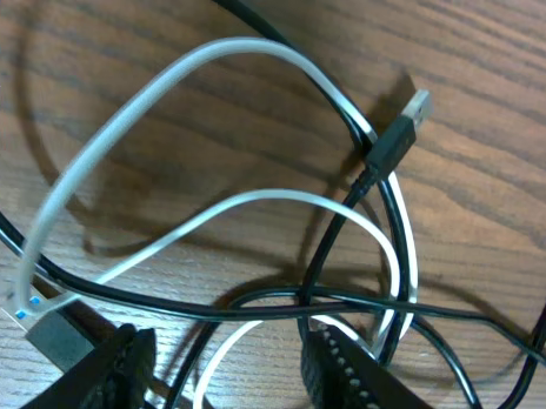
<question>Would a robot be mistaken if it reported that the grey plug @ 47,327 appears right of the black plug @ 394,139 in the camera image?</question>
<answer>yes</answer>
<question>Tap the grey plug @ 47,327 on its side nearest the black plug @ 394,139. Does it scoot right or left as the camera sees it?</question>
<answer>left</answer>
